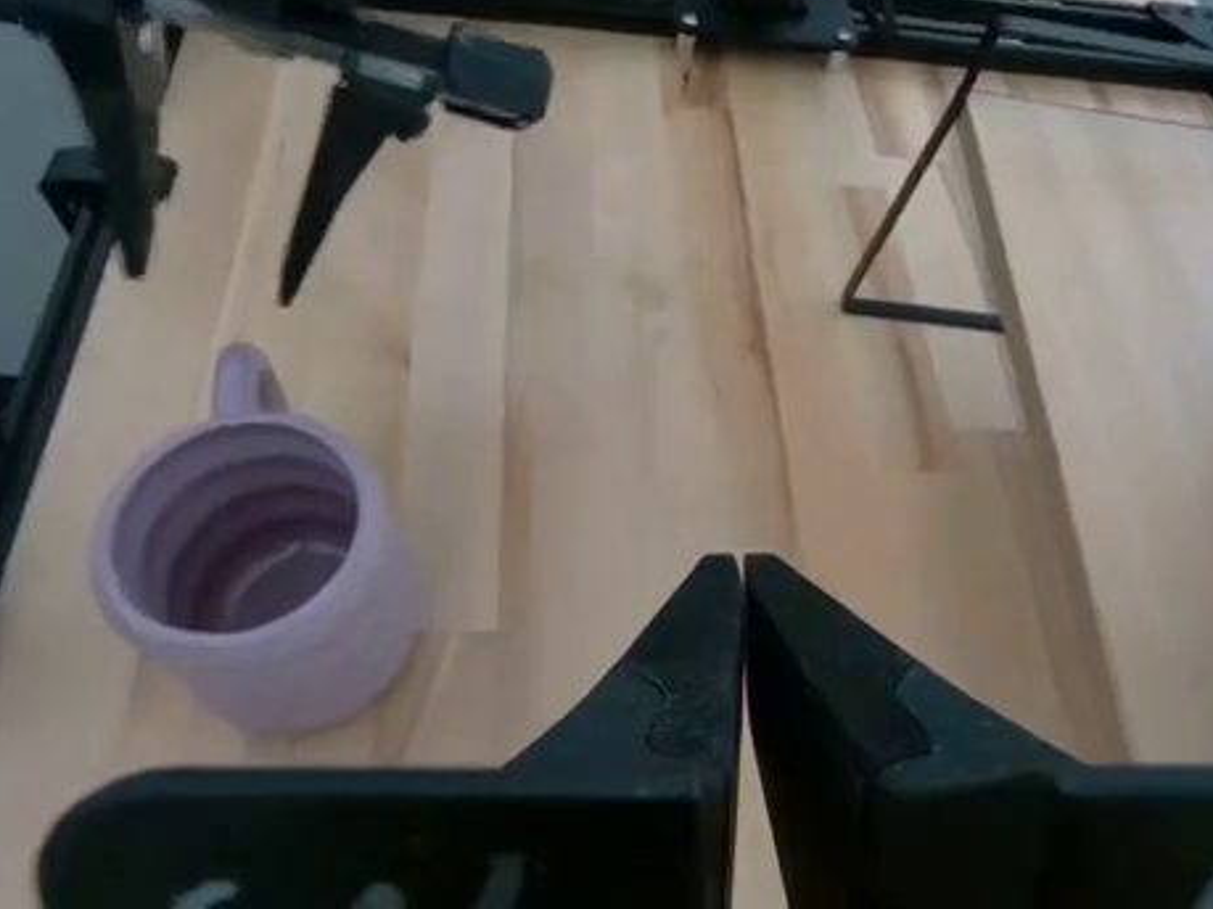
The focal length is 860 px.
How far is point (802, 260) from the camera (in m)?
0.496
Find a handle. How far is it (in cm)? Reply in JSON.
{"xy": [247, 392], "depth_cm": 28.8}
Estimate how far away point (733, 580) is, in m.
0.097
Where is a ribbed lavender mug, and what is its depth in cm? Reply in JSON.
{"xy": [255, 582], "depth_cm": 32.4}
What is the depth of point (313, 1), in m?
0.254
